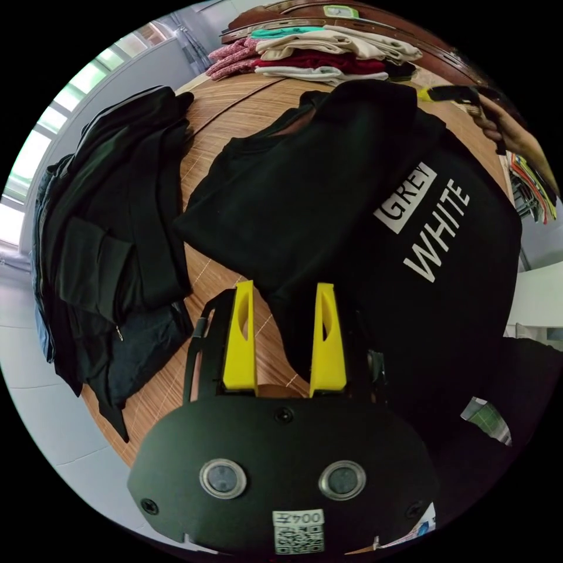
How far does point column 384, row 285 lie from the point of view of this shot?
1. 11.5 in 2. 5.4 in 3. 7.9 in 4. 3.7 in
2
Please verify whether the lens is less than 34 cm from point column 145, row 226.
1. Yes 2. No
1
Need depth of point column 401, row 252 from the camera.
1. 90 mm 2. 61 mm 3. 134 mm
3
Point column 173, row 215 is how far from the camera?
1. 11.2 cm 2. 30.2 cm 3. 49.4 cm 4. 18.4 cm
4
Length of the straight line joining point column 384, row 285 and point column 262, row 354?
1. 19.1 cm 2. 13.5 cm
2
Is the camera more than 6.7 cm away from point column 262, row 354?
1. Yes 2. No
1
